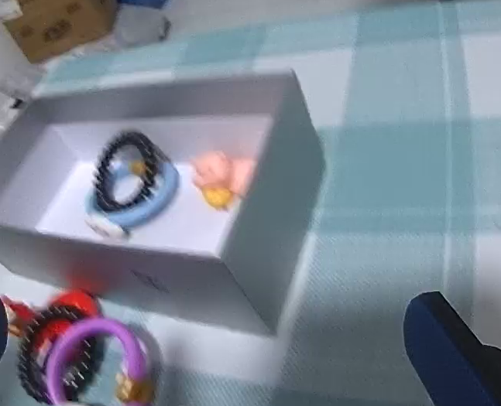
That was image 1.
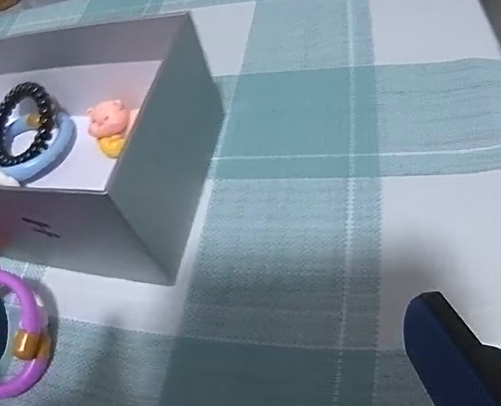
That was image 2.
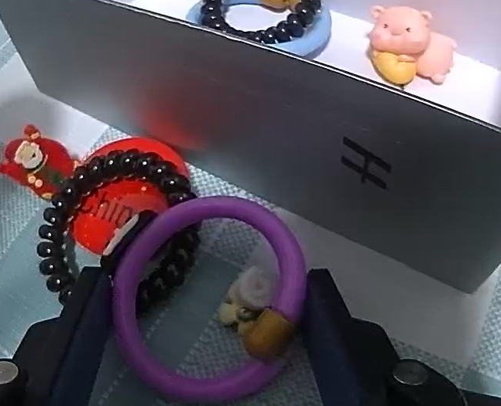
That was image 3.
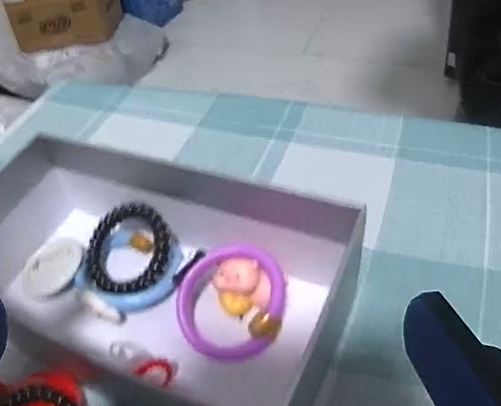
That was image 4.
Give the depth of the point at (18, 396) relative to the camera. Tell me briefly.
Close to 19 cm.

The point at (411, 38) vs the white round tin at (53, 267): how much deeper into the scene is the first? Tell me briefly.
Around 97 cm deeper.

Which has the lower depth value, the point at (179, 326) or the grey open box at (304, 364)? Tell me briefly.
Should be the grey open box at (304, 364).

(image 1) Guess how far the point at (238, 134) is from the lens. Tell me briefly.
24 cm.

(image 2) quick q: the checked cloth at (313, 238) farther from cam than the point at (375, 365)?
yes

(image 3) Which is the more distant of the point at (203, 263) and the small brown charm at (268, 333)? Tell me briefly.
The point at (203, 263), I'd say.

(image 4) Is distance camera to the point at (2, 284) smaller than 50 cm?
yes

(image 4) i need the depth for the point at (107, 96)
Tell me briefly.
The camera is 38 cm from the point at (107, 96).

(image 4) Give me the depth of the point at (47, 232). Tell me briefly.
Roughly 27 cm from the viewpoint.

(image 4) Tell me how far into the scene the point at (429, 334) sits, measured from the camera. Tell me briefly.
It's 9 cm away.

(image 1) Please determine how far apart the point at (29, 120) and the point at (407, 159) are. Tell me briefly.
Straight line: 23 cm.

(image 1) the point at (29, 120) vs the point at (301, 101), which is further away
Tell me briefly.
I'd go with the point at (29, 120).

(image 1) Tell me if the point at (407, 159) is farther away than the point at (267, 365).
yes

